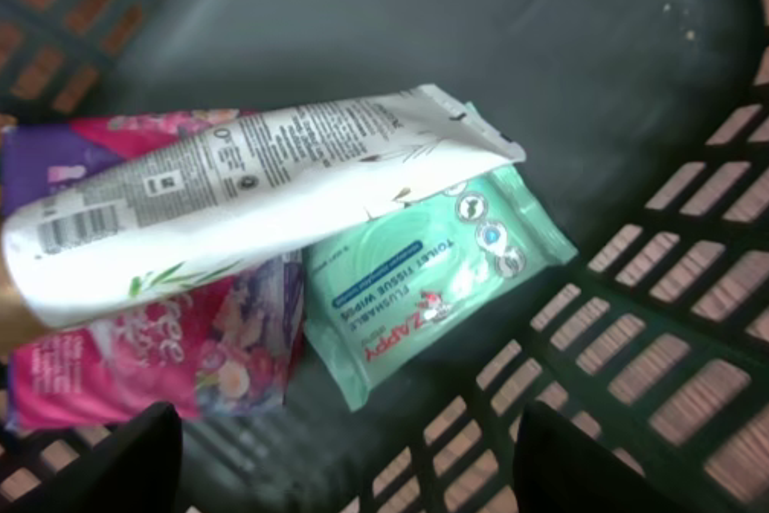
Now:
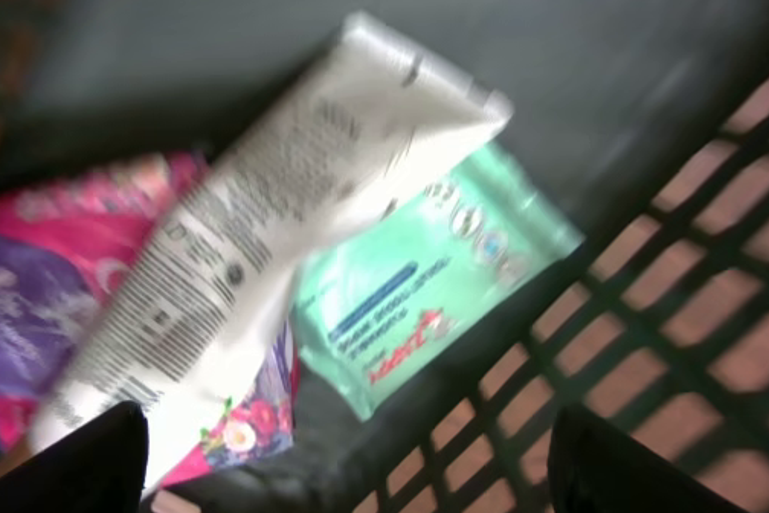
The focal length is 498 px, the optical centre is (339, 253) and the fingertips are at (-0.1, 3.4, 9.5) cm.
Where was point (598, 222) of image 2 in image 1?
[587, 237]
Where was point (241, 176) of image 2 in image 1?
[295, 122]
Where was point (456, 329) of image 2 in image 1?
[454, 316]
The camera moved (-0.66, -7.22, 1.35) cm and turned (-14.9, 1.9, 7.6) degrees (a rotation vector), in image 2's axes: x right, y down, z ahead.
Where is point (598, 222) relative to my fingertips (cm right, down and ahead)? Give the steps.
Same point in image 1: (587, 237)
Lens distortion: small
Corrected for the turn = (587, 237) rotated by (14.9, -1.9, -7.6) degrees = (566, 71)
Shift in y = 71 - 222 = -151 px
Pixels from centre = 71 - 253 = -182 px
Depth = (focal length × move down - pixels from centre × move ahead) / shift = (498 × (-7.22) - (-182) × 1.35) / (-151) = (-3595.56 - (-245.7)) / (-151) = -3349.86 / (-151) = 22.2 cm
Right of the camera ≈ 11.7 cm
Down from the camera ≈ -1.4 cm
From the fingertips = (right, down, depth) - fingertips = (11.7, -1.4, 22.2) - (-0.1, 3.4, 9.5) = (11.8, -4.8, 12.7) cm
Would the fingertips close on that exact spot? no
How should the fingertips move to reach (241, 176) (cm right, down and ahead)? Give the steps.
Same point in image 1: (295, 122)
Lens distortion: small
Corrected for the turn = (295, 122) rotated by (14.9, -1.9, -7.6) degrees = (244, -21)
Shift in y = -21 - 176 = -197 px
Pixels from centre = -21 - 253 = -274 px
Depth = (focal length × move down - pixels from centre × move ahead) / shift = (498 × (-7.22) - (-274) × 1.35) / (-197) = (-3595.56 - (-369.9)) / (-197) = -3225.66 / (-197) = 16.4 cm
Right of the camera = (x - centre x) × depth / focal length = (241 - 339) × 16.4 / 498 = -3.2 cm
Down from the camera = (y - centre y) × depth / focal length = (176 - 253) × 16.4 / 498 = -2.5 cm
From the fingertips = (right, down, depth) - fingertips = (-3.2, -2.5, 16.4) - (-0.1, 3.4, 9.5) = (-3.1, -5.9, 6.9) cm
Would the fingertips close on that exact spot? no
